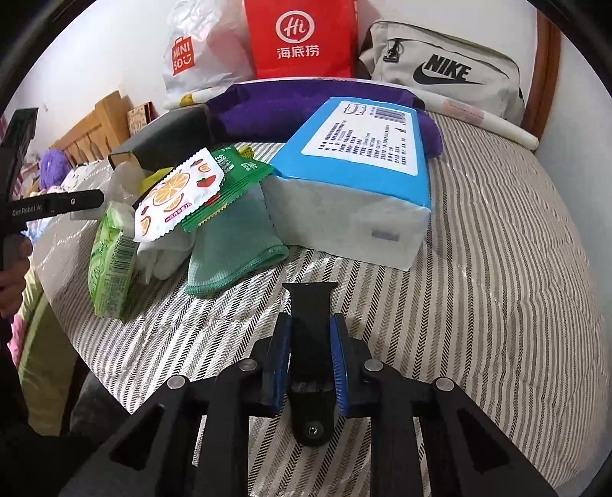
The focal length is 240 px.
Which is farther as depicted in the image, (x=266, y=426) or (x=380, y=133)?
(x=380, y=133)

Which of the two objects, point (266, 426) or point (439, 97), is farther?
point (439, 97)

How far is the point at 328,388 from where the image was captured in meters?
0.10

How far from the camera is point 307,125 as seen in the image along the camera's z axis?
14.7cm

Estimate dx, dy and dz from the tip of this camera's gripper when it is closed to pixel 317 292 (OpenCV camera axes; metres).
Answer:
(0.002, -0.019, 0.000)

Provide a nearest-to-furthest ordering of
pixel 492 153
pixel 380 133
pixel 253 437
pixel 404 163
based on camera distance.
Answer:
pixel 253 437
pixel 404 163
pixel 380 133
pixel 492 153

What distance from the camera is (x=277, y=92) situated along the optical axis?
36.2 cm

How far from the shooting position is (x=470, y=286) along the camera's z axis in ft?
0.43

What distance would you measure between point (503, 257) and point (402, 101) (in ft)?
0.95

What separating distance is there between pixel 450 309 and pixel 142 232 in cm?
18.9

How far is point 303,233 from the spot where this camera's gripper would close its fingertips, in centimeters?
5.5

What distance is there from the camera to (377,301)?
13.3 centimetres

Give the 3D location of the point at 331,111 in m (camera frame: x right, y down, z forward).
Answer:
(0.016, -0.122, 0.164)

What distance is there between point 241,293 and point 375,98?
379mm

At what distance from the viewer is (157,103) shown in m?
0.61

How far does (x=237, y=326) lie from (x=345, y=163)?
10.8 cm

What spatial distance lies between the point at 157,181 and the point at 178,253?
0.295ft

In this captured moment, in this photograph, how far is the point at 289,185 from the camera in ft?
0.37

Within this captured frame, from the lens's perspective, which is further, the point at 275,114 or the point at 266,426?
the point at 275,114

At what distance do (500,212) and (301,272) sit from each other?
20.4 centimetres

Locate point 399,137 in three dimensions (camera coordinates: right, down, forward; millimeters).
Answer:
(58, -80, 132)

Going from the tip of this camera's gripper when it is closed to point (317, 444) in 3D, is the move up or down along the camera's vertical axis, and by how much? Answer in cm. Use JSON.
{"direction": "down", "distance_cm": 5.2}

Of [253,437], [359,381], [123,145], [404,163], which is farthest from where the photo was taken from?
[123,145]

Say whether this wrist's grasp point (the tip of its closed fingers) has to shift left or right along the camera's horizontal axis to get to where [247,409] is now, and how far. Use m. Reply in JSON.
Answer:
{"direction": "left", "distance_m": 0.021}

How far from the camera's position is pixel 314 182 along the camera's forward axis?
10.8cm

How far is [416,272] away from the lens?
0.14 meters

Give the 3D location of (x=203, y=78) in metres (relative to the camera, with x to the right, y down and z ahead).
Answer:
(-0.254, -0.429, 0.389)
